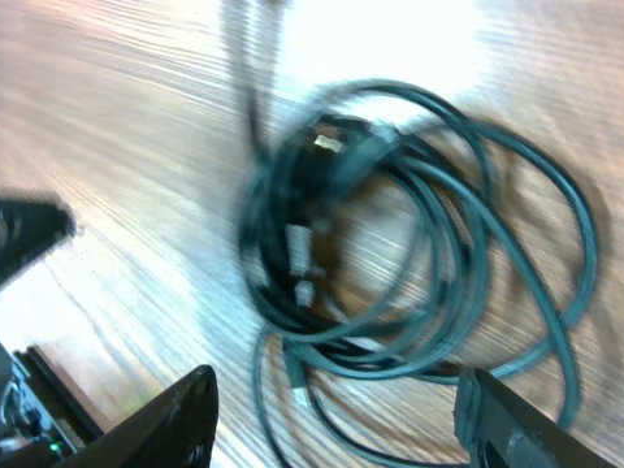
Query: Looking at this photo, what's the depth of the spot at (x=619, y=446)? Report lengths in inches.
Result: 5.6 in
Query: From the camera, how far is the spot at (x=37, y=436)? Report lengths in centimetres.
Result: 44.3 cm
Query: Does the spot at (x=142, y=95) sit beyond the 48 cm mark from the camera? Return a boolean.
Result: false
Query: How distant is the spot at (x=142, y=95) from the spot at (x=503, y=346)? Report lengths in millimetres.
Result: 267 mm
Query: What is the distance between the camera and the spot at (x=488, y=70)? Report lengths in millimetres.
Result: 151 mm
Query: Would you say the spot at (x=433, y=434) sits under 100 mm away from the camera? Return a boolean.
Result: false
